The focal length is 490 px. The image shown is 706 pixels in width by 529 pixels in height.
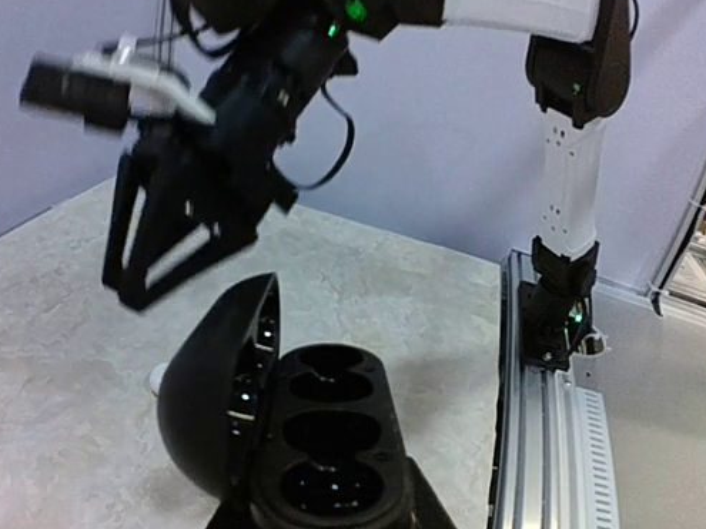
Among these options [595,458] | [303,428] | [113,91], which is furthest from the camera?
[595,458]

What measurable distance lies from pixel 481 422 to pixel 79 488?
15.51 inches

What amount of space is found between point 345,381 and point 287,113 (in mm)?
201

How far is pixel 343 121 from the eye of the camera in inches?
32.43

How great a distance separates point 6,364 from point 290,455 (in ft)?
1.606

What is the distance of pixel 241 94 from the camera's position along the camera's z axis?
248 millimetres

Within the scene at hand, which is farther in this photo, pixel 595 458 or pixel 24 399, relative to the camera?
pixel 595 458

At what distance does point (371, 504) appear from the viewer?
0.064 meters

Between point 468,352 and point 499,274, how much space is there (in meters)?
0.229

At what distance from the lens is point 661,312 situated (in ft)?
2.513

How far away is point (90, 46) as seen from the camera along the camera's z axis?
655mm

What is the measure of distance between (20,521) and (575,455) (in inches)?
20.77

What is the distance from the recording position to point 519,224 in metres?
0.829

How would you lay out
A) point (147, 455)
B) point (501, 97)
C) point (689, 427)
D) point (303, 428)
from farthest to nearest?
1. point (501, 97)
2. point (689, 427)
3. point (147, 455)
4. point (303, 428)

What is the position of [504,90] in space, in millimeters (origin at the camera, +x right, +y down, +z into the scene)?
(249, -279, 729)

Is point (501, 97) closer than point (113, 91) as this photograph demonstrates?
No

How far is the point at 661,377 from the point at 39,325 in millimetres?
818

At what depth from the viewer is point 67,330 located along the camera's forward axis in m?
0.472

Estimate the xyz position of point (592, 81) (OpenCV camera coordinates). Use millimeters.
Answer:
(212, -155, 369)

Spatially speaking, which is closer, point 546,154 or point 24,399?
point 24,399

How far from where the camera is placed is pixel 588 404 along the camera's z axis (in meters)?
0.537

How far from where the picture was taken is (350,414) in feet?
0.259

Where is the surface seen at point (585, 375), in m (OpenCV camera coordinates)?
(0.306, 0.150, 0.583)
